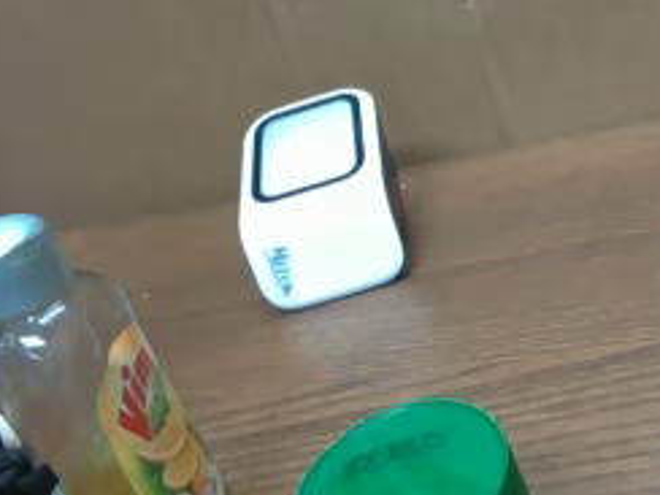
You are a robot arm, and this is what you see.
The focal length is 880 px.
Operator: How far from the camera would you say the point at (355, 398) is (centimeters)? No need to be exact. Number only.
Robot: 45
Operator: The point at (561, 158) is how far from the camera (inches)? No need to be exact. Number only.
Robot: 24
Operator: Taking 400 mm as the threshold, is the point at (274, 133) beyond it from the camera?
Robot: Yes.
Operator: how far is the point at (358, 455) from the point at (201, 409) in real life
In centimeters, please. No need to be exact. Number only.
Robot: 23
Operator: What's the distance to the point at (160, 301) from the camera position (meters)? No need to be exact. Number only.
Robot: 0.64
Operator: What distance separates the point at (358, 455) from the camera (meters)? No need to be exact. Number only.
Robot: 0.28
